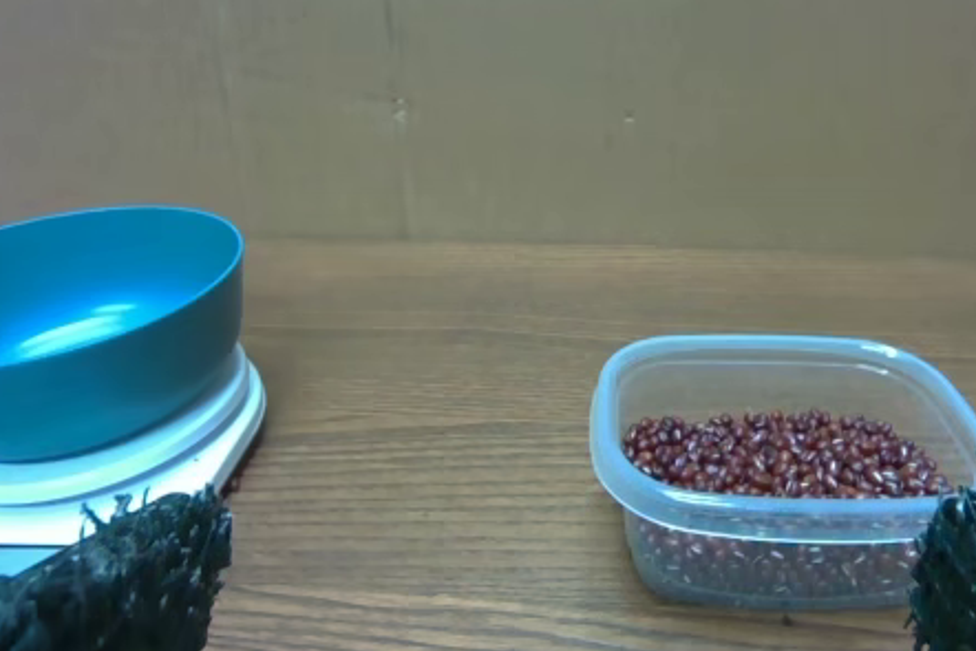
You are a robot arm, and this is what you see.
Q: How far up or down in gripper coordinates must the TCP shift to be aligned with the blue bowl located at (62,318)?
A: Down: 122 mm
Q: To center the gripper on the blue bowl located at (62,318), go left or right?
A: Left
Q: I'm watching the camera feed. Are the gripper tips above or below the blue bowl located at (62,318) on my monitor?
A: Below
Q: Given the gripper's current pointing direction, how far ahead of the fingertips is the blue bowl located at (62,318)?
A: 282 mm
